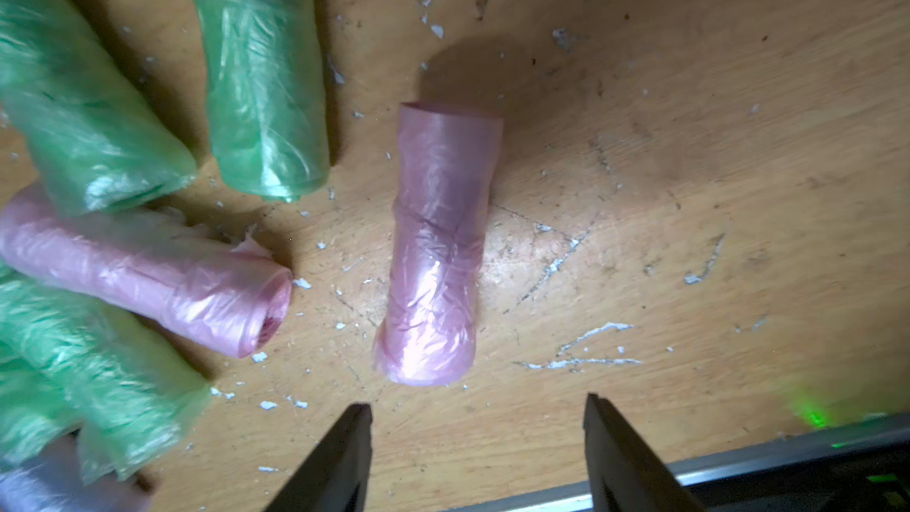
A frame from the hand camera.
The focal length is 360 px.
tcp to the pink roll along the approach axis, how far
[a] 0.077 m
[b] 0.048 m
b
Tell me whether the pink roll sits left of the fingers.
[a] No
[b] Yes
b
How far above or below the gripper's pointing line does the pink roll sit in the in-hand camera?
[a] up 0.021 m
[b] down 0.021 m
a
